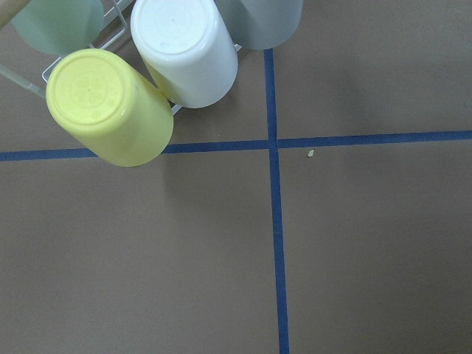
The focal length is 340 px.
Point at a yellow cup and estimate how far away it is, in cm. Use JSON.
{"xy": [100, 99], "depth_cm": 21.0}
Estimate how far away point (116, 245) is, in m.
0.357
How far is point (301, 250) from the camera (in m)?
0.351
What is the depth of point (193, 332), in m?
0.346
